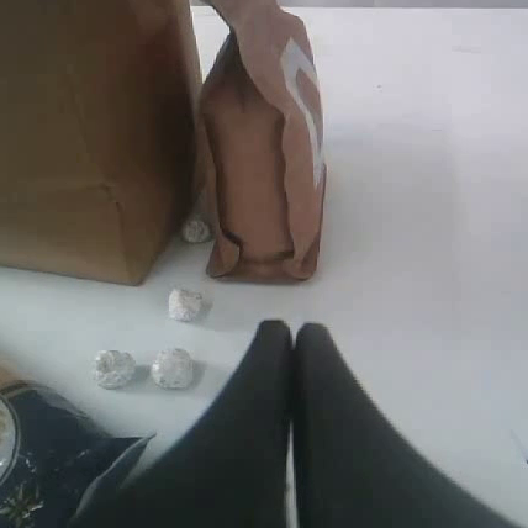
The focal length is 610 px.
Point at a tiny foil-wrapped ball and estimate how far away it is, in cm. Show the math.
Pixel: (174, 367)
Edges: (152, 369), (194, 369)
Apparent size = 194 − 152 = 42 px
Physical size ≈ 2.1 cm
Distance from the camera = focal length × physical size ÷ apparent size = 610 × 2.1 ÷ 42 = 30.5 cm
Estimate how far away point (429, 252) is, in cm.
38.7
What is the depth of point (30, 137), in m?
0.311
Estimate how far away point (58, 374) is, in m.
0.330
